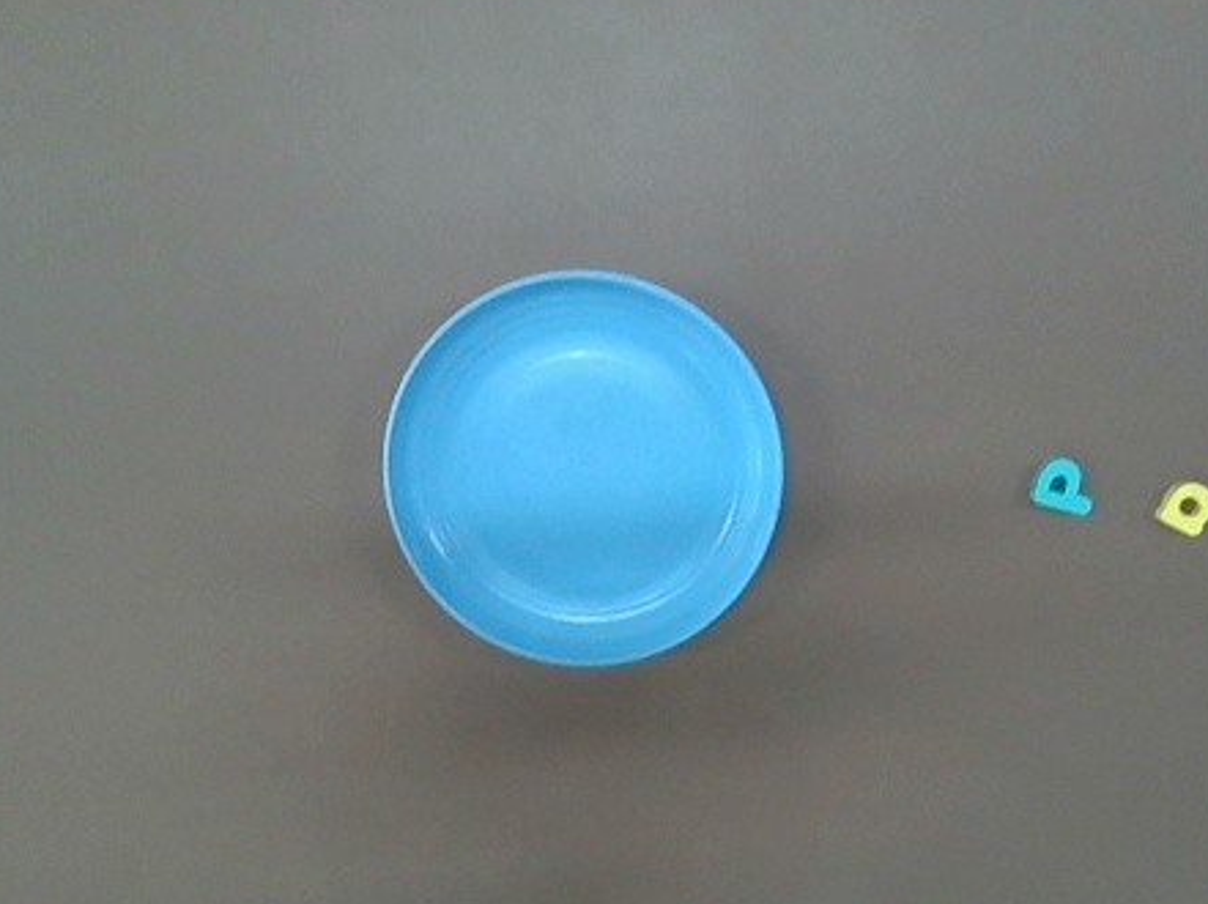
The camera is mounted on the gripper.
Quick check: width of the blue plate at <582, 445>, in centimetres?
Just about 19.6 cm.
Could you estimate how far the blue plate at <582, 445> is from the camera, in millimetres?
Depth: 541 mm.
